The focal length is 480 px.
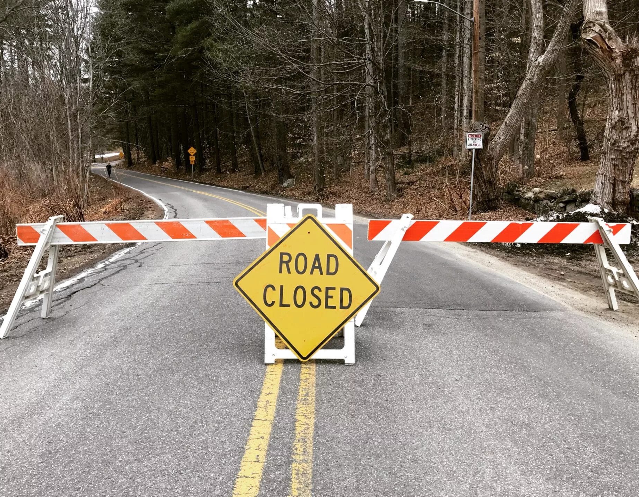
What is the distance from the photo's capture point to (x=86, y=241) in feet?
18.0

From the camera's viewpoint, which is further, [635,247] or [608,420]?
[635,247]

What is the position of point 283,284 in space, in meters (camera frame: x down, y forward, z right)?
(0.33, 4.34, -0.32)

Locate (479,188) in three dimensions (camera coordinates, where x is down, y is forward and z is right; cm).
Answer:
(-196, 1566, 525)

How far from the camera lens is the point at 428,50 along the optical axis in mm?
36537

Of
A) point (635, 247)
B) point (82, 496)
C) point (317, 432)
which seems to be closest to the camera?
point (82, 496)

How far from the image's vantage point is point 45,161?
18.2 metres

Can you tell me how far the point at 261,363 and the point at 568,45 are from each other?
18662 mm

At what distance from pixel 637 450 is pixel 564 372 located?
3.99ft

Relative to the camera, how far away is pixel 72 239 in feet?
18.1

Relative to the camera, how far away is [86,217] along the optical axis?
1581 cm

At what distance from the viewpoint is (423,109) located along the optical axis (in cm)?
3564

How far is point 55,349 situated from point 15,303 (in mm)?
928

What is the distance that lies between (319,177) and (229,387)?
74.4ft

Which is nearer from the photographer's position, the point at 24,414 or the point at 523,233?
the point at 24,414

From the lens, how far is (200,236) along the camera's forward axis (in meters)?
5.26

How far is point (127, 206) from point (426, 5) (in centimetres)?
2482

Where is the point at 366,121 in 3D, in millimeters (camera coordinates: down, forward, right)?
(-6294, 23803, 2323)

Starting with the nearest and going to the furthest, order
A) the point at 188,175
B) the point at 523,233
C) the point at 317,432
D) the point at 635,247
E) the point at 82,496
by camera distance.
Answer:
the point at 82,496 → the point at 317,432 → the point at 523,233 → the point at 635,247 → the point at 188,175

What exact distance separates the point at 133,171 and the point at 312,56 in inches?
1870

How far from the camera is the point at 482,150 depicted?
15.3m

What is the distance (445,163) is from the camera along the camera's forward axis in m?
19.0

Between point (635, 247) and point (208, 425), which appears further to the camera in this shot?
point (635, 247)
